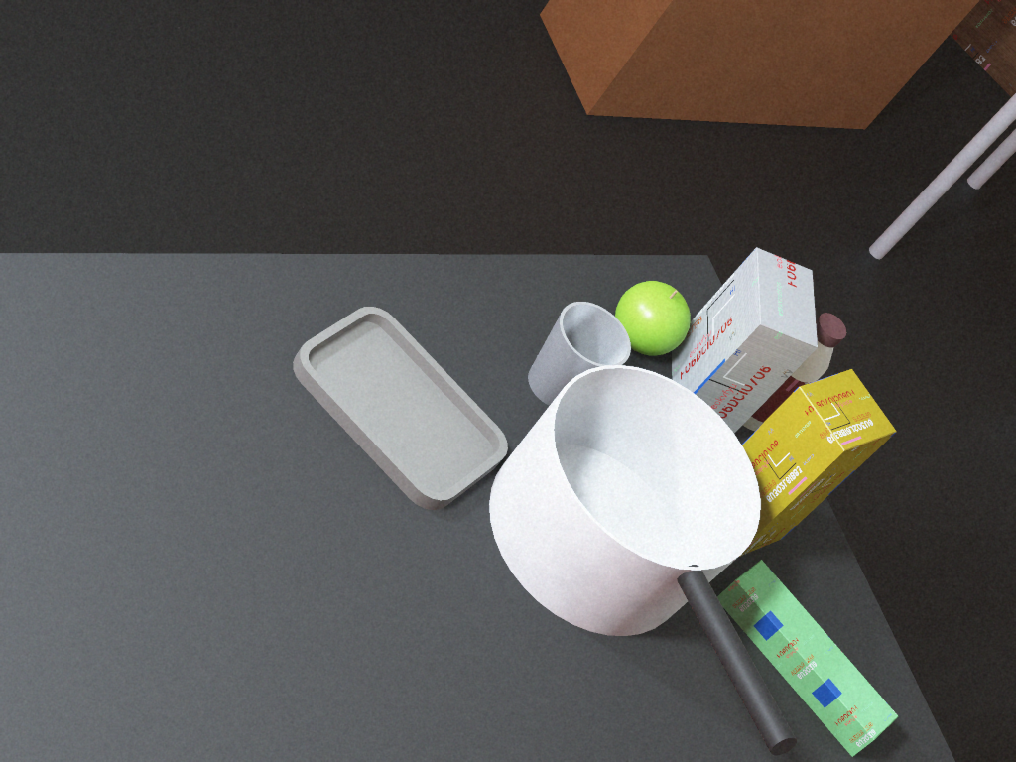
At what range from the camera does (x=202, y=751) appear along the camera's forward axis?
58.75 inches

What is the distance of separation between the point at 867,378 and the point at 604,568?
1.733 meters

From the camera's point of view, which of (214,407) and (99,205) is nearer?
(214,407)

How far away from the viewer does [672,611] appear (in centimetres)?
174.3

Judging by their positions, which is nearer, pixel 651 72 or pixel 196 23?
pixel 196 23

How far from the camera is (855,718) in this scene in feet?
5.808

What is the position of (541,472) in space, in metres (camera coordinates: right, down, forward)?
(0.027, 0.074, 1.682)

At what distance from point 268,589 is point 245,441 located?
13.8 cm

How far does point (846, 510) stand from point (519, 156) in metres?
0.740

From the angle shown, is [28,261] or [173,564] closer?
[173,564]

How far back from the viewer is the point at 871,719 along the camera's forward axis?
1.777 m

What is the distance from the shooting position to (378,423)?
5.746 ft

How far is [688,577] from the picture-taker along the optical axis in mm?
1662

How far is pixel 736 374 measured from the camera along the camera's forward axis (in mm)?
1878

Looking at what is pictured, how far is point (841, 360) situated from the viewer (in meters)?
3.316

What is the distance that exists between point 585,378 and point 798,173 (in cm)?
189.4

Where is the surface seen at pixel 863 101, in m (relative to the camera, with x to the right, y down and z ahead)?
(0.622, -0.489, 3.644)
